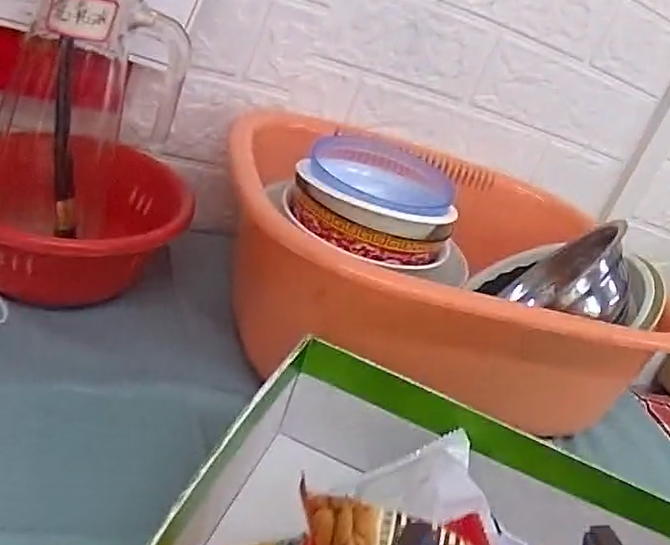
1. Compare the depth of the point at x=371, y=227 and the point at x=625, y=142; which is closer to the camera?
The point at x=371, y=227.
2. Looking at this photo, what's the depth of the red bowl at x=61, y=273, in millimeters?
412 millimetres.
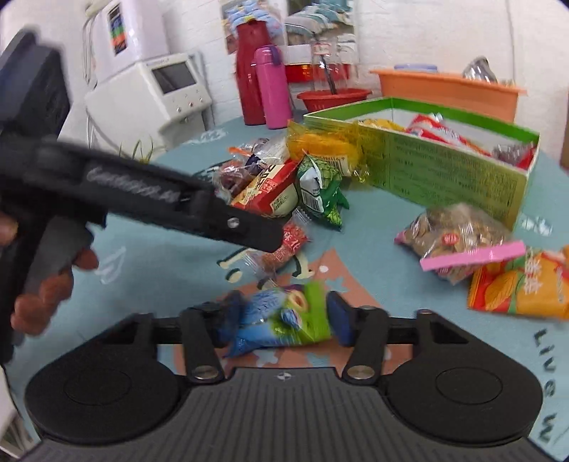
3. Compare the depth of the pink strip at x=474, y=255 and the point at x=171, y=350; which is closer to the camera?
The pink strip at x=474, y=255.
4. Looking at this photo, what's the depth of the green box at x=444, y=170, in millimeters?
194 millimetres.
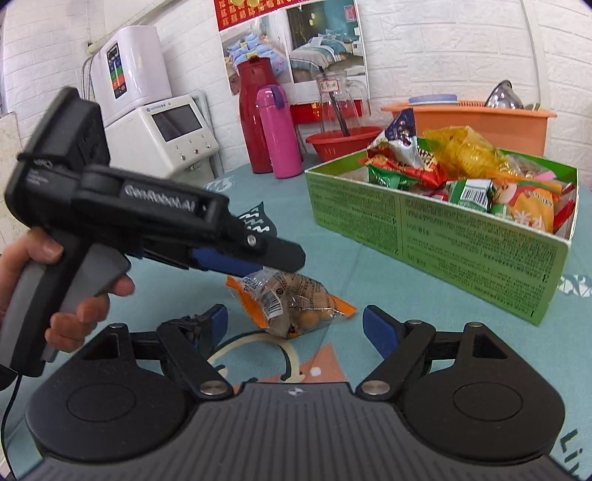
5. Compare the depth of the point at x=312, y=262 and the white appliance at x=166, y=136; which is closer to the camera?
The point at x=312, y=262.
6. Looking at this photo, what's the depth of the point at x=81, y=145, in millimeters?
122 millimetres.
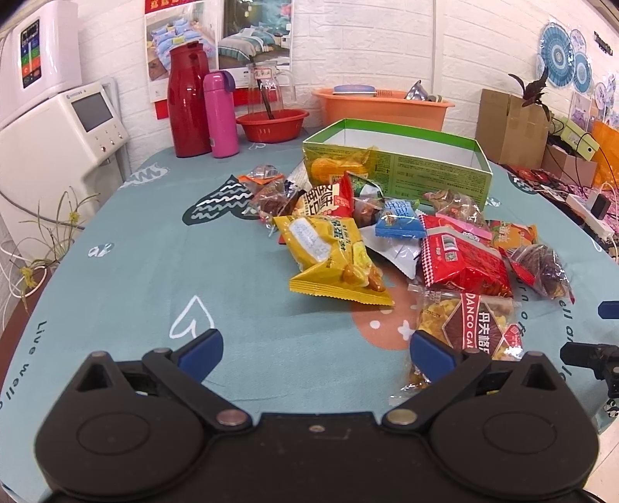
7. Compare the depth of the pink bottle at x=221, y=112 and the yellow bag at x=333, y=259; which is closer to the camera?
The yellow bag.
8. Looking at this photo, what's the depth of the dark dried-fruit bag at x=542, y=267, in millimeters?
219 millimetres.
